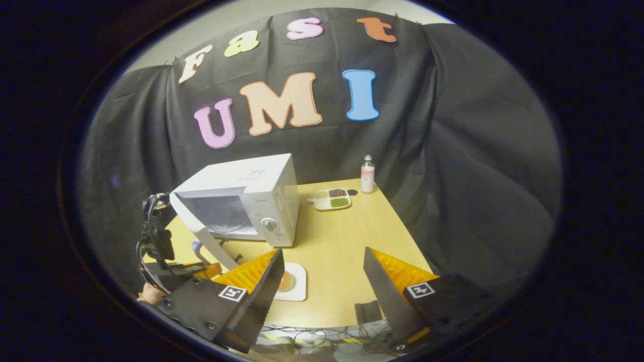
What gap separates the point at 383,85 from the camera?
1.872 feet

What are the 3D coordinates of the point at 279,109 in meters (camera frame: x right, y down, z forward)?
(-0.192, -0.392, 0.637)

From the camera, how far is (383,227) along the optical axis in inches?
20.11

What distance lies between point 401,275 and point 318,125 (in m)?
0.720

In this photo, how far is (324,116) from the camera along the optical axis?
666 millimetres

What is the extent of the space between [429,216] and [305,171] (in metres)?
0.795

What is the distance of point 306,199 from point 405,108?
0.706 meters

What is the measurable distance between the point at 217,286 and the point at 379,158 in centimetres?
82.3

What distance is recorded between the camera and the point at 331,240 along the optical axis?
497 mm

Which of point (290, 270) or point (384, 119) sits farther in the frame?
point (384, 119)

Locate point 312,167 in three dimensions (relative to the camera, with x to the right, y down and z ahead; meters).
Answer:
(-0.051, -0.100, 0.809)

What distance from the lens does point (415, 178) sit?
2.731 feet

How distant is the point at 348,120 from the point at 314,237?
583 mm

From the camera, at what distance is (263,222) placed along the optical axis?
0.413 m

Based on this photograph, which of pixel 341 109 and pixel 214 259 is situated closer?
pixel 214 259

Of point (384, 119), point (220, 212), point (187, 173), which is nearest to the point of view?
point (220, 212)

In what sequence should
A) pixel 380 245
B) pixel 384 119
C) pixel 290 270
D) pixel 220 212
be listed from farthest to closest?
1. pixel 384 119
2. pixel 220 212
3. pixel 380 245
4. pixel 290 270

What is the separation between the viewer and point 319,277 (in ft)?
1.209

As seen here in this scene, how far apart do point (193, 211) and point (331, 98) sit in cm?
79.6

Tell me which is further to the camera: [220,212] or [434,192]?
[434,192]

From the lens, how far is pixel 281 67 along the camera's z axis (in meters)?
0.516

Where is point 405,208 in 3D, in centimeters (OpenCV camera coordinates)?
(53.4, 17.3, 91.4)

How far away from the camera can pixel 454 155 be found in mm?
535
